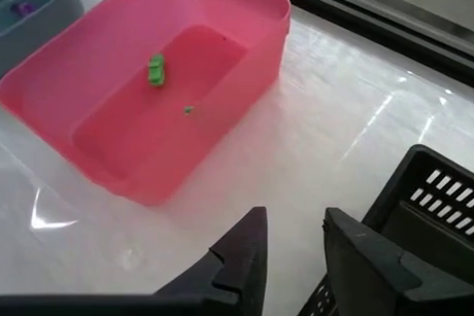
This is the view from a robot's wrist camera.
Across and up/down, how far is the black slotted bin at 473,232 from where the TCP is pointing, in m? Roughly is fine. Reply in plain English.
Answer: Translate 0.12 m right and 0.06 m down.
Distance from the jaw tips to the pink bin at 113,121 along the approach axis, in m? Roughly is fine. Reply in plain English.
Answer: 0.18 m in the pointing direction.
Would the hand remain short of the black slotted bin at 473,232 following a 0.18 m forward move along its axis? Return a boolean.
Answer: False
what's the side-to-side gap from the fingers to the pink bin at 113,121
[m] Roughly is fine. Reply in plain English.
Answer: Something like 0.14 m left.
